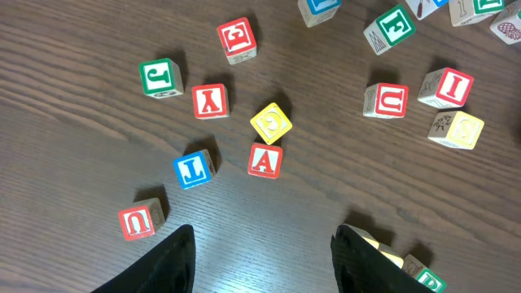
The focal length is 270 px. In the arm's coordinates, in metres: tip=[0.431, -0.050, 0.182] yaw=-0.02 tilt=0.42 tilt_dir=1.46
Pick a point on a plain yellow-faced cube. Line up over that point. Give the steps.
Plain yellow-faced cube: pixel (457, 127)
Going straight down, the gripper lands at: (254, 175)
Gap right in the picture ≈ 0.195 m
Gap up in the picture ≈ 0.048 m
Picture right, in the arm's axes = (cos(yaw), sin(yaw)) = (cos(-0.02), sin(-0.02)) = (1.000, -0.020)
Picture up, in the arm's axes = (-sin(yaw), cos(yaw)) = (0.020, 1.000)
Move = gap right · picture right + gap up · picture up = 0.195 · (1.000, -0.020) + 0.048 · (0.020, 1.000) = (0.196, 0.044) m
Goal = tip + move = (0.431, -0.050) + (0.196, 0.044) = (0.627, -0.006) m
Distance to move = √(0.196² + 0.044²) = 0.201 m
Lined up before the move (within 0.02 m)? 0.201 ≥ 0.02, so no
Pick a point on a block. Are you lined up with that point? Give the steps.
Block: pixel (270, 122)
Going straight down, the gripper lands at: (254, 175)
Gap right in the picture ≈ 0.015 m
Gap up in the picture ≈ 0.050 m
Picture right, in the arm's axes = (cos(yaw), sin(yaw)) = (cos(-0.02), sin(-0.02)) = (1.000, -0.020)
Picture up, in the arm's axes = (-sin(yaw), cos(yaw)) = (0.020, 1.000)
Move = gap right · picture right + gap up · picture up = 0.015 · (1.000, -0.020) + 0.050 · (0.020, 1.000) = (0.016, 0.050) m
Goal = tip + move = (0.431, -0.050) + (0.016, 0.050) = (0.447, 0.000) m
Distance to move = √(0.016² + 0.050²) = 0.052 m
Lined up (within 0.02 m)? 0.052 ≥ 0.02, so no
